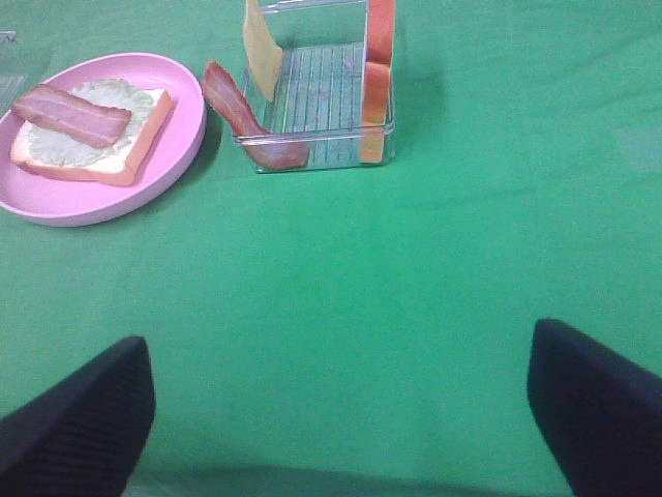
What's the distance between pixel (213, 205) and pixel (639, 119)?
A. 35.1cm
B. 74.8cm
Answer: A.
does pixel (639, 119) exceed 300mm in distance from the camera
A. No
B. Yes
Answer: B.
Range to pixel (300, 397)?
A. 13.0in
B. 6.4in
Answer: A.
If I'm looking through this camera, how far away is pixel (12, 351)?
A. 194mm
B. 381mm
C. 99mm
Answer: B.
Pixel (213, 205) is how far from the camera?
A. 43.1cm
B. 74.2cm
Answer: A.
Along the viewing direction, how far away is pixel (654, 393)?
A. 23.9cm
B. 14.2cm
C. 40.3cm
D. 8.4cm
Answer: D.
